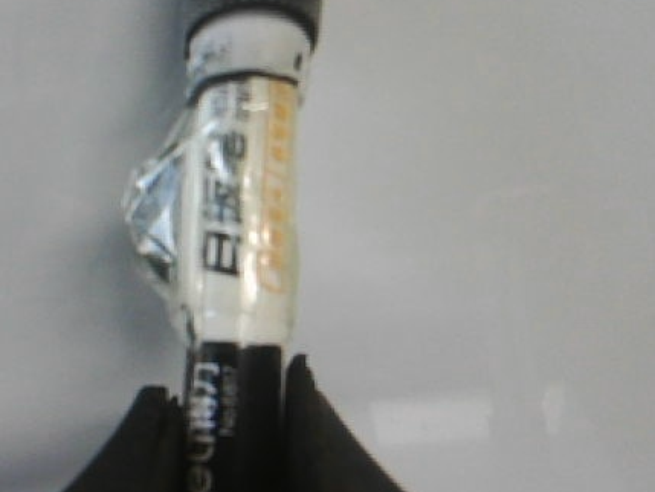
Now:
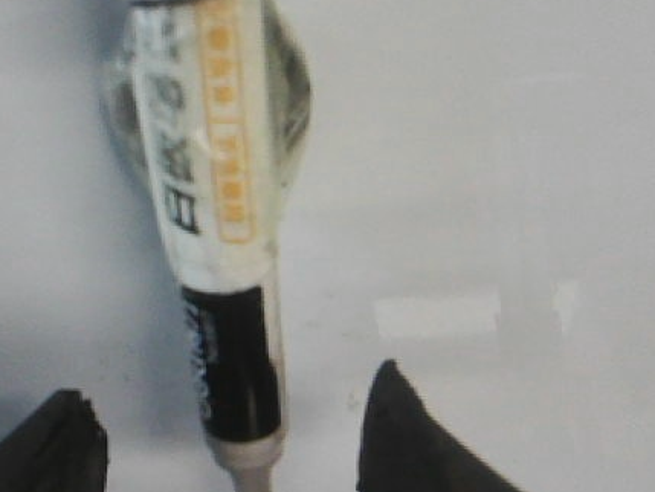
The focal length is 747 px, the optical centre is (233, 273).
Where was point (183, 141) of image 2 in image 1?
moved
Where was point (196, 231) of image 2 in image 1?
moved
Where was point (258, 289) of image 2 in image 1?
moved
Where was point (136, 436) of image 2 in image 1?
out of view
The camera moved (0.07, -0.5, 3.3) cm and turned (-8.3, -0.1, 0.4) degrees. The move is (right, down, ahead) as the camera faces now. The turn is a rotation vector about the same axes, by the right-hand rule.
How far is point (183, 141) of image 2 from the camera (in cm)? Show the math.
Same point in image 1: it moved, so can't triangulate
Estimated depth: about 9.8 cm
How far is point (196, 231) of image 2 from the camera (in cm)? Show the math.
Same point in image 1: it moved, so can't triangulate
Estimated depth: about 10.5 cm
